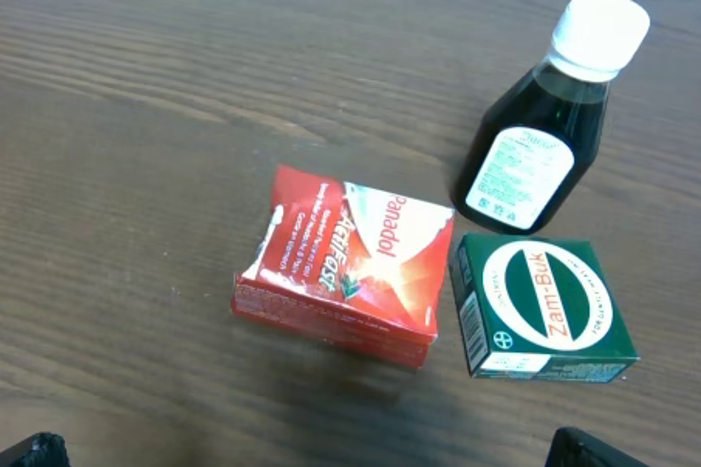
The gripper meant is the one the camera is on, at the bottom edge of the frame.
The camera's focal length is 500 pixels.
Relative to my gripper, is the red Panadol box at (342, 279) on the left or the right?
Right
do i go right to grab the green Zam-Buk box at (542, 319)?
Yes
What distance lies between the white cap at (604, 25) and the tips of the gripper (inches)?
Roughly 7.7 in
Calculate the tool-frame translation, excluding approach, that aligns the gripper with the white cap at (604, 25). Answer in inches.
4.6 in right, 3.0 in up
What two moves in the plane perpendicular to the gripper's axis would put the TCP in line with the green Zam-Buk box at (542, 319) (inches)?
4.1 in right, 1.4 in down
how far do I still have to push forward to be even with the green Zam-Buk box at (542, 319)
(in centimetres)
Roughly 11.1 cm
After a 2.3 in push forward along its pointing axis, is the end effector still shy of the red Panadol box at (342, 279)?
Yes
